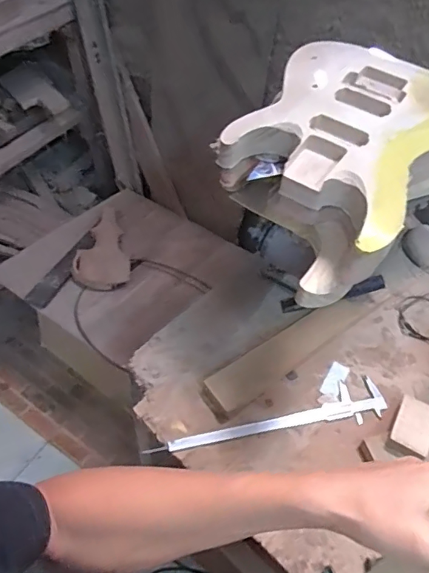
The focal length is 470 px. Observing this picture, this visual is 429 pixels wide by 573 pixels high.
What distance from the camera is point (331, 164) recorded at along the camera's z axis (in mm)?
626

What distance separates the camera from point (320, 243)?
67.9 cm

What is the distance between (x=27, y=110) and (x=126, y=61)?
0.363m

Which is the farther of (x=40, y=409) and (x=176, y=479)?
(x=40, y=409)

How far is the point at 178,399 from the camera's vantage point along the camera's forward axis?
83.7 centimetres

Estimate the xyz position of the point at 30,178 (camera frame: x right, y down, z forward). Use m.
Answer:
(-0.652, -0.382, 1.659)

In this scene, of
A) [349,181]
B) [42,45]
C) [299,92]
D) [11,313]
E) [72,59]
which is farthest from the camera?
[11,313]

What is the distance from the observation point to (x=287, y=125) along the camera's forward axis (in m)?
0.656

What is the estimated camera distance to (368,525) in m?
0.343

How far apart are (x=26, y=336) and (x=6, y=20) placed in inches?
38.18

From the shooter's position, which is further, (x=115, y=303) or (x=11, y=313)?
(x=11, y=313)

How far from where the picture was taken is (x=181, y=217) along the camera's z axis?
1735 millimetres

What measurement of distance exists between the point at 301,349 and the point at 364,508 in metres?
0.554

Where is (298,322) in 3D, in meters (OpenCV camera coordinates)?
(0.165, 0.070, 0.929)

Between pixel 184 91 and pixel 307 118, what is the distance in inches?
37.59

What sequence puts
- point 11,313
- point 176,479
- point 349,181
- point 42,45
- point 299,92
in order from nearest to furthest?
1. point 176,479
2. point 349,181
3. point 299,92
4. point 42,45
5. point 11,313

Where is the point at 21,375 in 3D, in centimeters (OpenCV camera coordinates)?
(-64.9, 29.8, 158.8)

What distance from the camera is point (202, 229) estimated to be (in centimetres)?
173.0

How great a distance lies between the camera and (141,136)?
66.06 inches

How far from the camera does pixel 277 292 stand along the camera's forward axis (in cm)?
100.4

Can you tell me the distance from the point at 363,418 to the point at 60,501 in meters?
0.607

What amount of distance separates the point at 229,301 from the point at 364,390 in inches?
12.58

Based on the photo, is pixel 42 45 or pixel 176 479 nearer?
pixel 176 479
